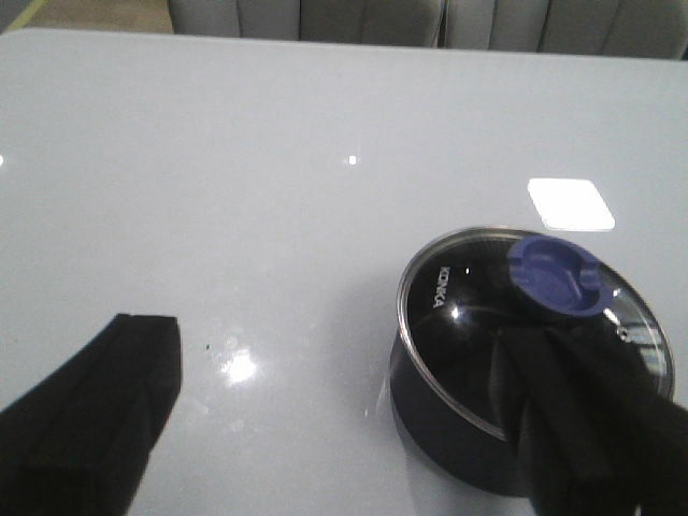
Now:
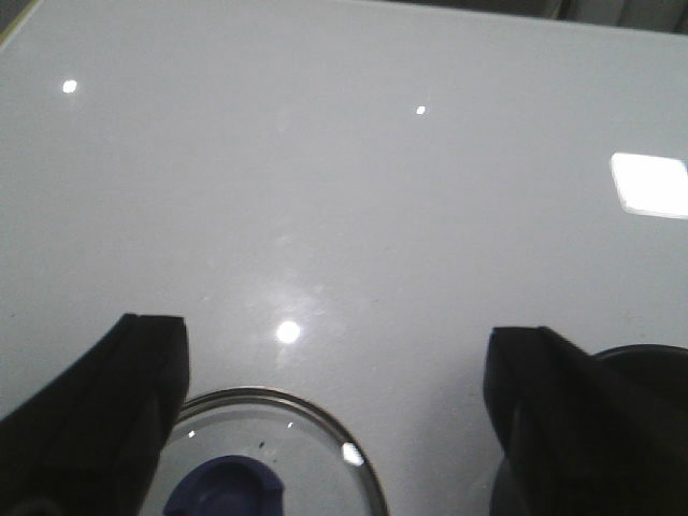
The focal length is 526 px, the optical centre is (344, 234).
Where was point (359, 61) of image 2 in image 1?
[269, 75]
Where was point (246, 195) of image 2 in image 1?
[179, 178]
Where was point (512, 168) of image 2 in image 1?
[397, 145]
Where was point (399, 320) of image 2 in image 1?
[311, 256]
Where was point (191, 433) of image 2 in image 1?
hidden
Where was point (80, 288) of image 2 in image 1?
[39, 254]
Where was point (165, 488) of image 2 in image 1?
hidden
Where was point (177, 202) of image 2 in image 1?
[119, 187]
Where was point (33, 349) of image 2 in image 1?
[4, 300]
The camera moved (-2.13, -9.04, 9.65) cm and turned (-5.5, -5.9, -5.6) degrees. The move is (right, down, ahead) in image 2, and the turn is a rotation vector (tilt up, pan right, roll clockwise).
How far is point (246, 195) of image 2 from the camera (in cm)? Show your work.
Same point in image 1: (179, 178)
Lens distortion: small
Without the rotation = (179, 178) rotated by (5.5, 5.9, 5.6) degrees = (243, 115)
Parallax in y = 115 - 195 = -80 px
Pixels from centre = 115 - 234 = -119 px
Depth = (focal length · move down - pixels from centre · move ahead) / parallax = (526 · (-9.04) - (-119) · 9.65) / (-80) = (-4755.04 - (-1148.35)) / (-80) = -3606.69 / (-80) = 45.1 cm
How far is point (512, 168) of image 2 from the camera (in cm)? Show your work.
Same point in image 1: (397, 145)
Lens distortion: small
Without the rotation = (397, 145) rotated by (5.5, 5.9, 5.6) degrees = (466, 99)
Parallax in y = 99 - 168 = -69 px
Pixels from centre = 99 - 234 = -135 px
Depth = (focal length · move down - pixels from centre · move ahead) / parallax = (526 · (-9.04) - (-135) · 9.65) / (-69) = (-4755.04 - (-1302.75)) / (-69) = -3452.29 / (-69) = 50.0 cm
